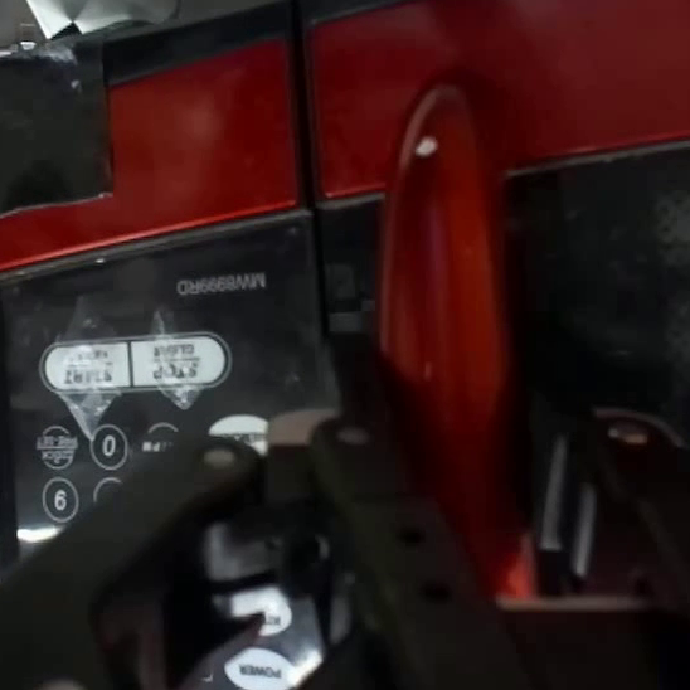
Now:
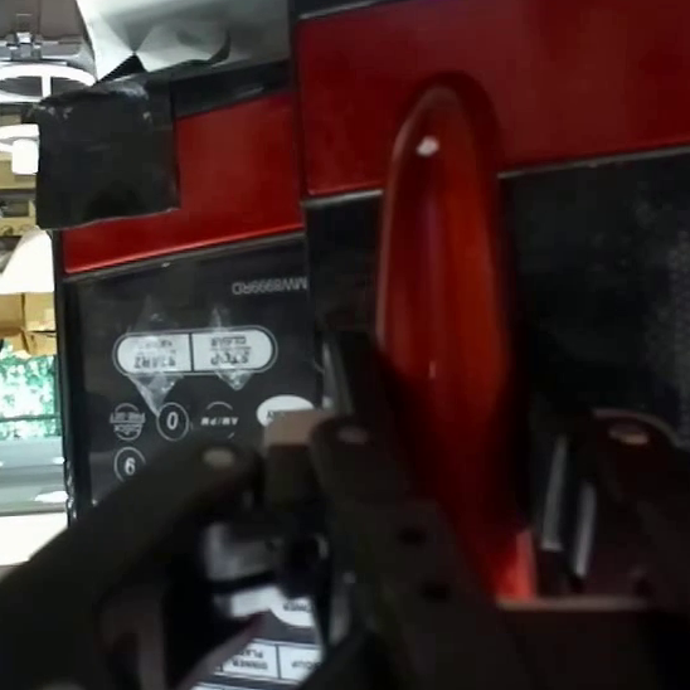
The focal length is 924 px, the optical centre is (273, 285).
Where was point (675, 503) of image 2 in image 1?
on the gripper
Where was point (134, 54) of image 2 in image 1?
[72, 22]
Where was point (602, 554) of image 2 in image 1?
on the gripper
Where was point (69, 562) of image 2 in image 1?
on the gripper
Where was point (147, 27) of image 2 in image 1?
out of view
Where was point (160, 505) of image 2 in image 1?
on the gripper
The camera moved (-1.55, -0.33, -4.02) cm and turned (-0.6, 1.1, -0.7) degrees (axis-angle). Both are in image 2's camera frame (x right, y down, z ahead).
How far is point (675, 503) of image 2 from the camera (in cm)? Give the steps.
Match in image 1: it moves with the camera, so can't triangulate
Estimated depth ≈ 10.5 cm
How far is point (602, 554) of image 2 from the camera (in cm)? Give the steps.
Match in image 1: it moves with the camera, so can't triangulate
Estimated depth ≈ 12.8 cm
